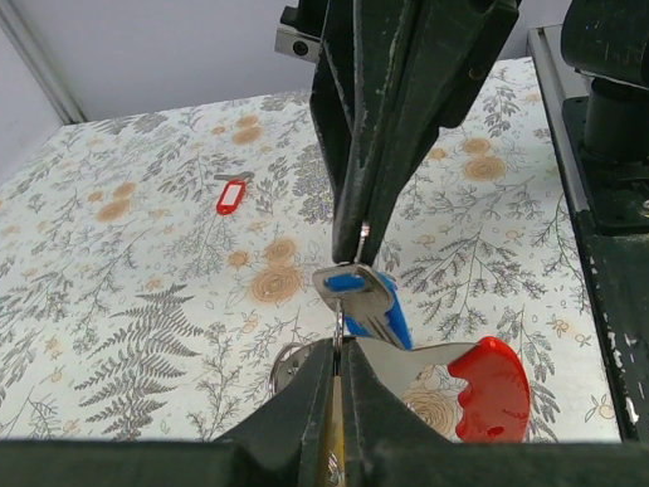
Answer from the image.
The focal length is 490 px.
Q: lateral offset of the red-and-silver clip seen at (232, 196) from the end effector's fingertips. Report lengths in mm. left 115 mm
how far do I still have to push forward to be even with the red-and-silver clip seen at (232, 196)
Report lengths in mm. approx. 315 mm
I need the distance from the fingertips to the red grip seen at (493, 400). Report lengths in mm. approx. 72 mm
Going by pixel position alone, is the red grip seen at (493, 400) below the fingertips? yes
